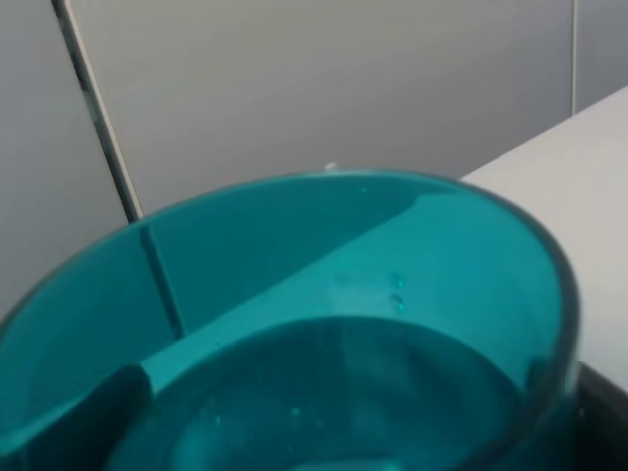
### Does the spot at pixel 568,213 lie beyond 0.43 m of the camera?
no

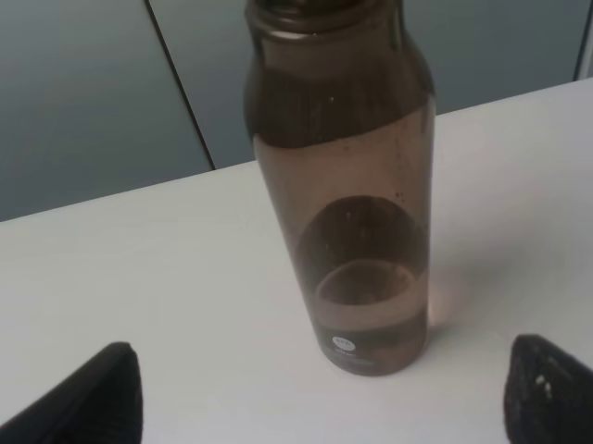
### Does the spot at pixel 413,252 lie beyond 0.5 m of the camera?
no

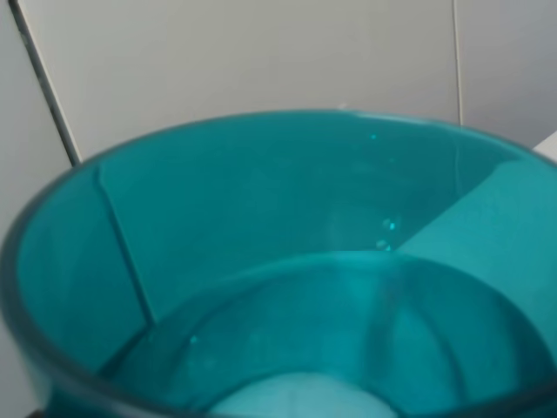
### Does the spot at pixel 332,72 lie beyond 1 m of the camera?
no

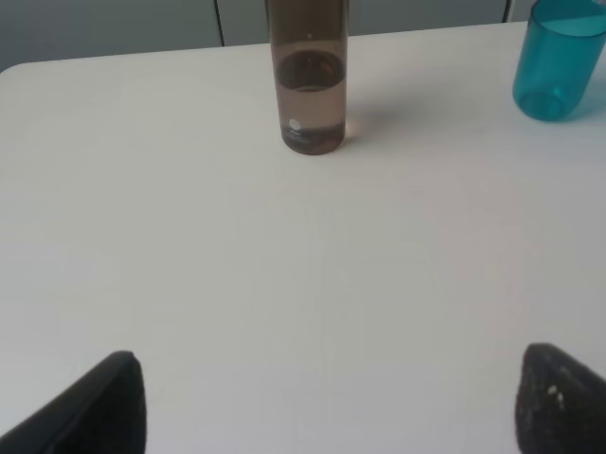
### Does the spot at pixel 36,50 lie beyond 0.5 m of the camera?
yes

